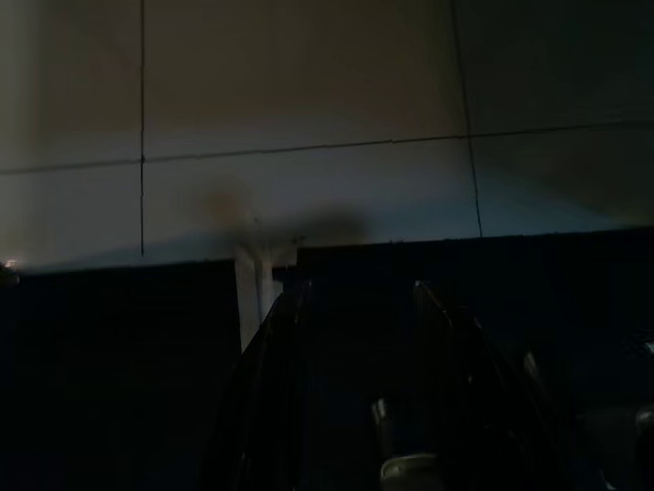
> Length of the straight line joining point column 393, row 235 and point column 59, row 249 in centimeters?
~55.9 cm
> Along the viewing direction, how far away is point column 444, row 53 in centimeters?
It's about 78.9 cm away.
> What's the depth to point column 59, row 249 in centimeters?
I'd estimate 69.7 cm.
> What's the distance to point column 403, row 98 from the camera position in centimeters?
77.0 cm.
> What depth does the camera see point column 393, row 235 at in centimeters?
70.3 cm or so.
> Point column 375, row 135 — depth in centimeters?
Approximately 75.0 cm.
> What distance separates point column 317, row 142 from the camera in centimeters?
Around 74.5 cm.
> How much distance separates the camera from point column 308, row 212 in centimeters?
It's about 71.0 cm away.
